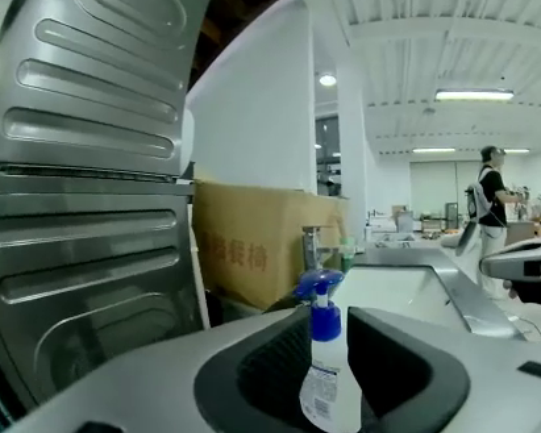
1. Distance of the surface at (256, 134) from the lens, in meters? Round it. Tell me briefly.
Roughly 1.4m from the viewpoint.
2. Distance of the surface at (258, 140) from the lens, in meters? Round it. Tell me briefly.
Roughly 1.4m from the viewpoint.
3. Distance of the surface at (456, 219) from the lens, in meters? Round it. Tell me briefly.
Roughly 3.4m from the viewpoint.
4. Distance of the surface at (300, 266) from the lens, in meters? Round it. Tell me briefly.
Roughly 0.6m from the viewpoint.
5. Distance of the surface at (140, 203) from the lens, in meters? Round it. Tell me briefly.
Roughly 0.5m from the viewpoint.
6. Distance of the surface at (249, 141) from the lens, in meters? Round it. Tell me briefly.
Roughly 1.4m from the viewpoint.
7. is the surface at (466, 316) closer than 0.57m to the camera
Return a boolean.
True
